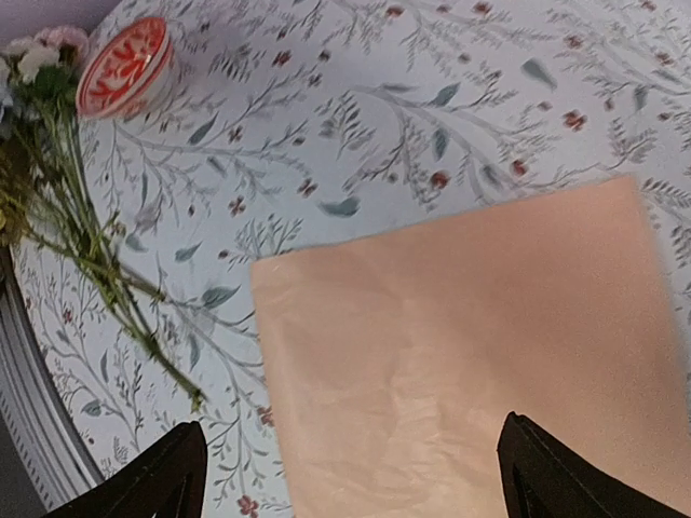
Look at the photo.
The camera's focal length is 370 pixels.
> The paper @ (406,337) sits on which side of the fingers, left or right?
Right.
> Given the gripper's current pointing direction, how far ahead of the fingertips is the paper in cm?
10.7 cm.
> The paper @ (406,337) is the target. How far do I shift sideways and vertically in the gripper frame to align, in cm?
3.3 cm to the right and 4.3 cm down.
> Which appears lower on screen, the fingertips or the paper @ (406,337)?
The fingertips.
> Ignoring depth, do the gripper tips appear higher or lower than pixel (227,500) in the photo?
Higher.
